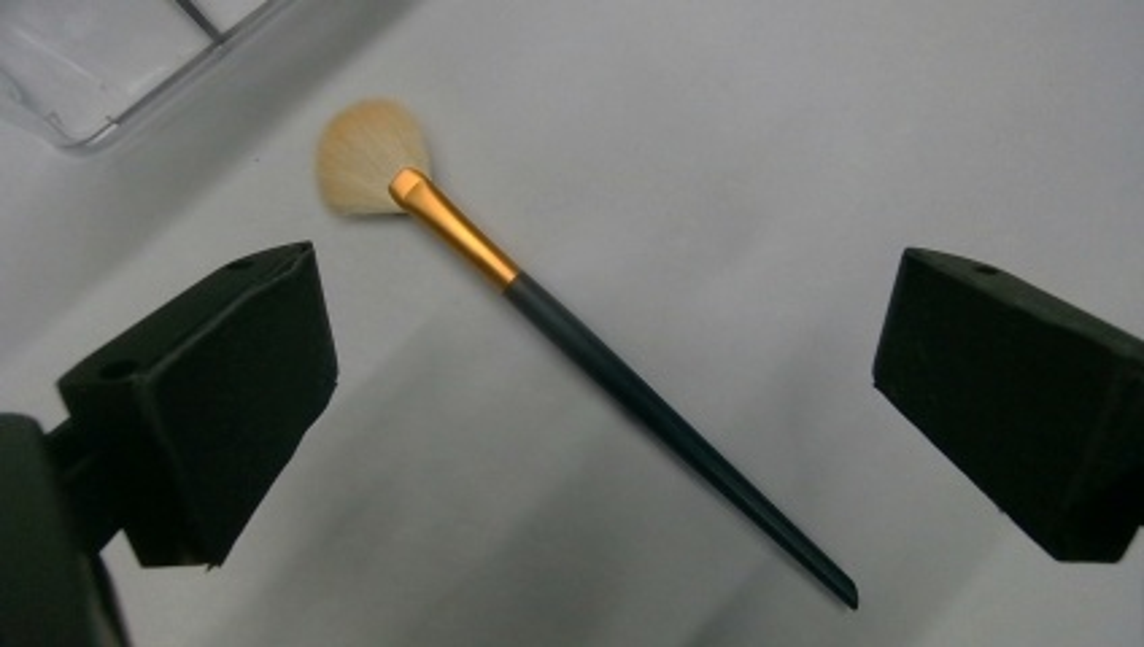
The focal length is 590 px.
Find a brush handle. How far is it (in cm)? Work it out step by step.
Position in the image: (530, 297)
Endpoints: (511, 281), (856, 599)
Size in the image = sqrt((856 - 511)^2 + (599 - 281)^2) = 469 px
Real size ≈ 11.1 cm
Depth = focal length * real size / size in the image = 590 * 11.1 / 469 = 14.0 cm
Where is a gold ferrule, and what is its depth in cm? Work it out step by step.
Position in the image: (414, 192)
Endpoints: (398, 177), (508, 284)
Size in the image = sqrt((508 - 398)^2 + (284 - 177)^2) = 153 px
Real size ≈ 3.6 cm
Depth = focal length * real size / size in the image = 590 * 3.6 / 153 = 13.9 cm
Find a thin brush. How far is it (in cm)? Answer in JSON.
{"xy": [376, 181], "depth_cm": 13.8}
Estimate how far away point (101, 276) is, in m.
0.132
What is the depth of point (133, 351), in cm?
6.1
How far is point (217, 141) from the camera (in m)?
0.137
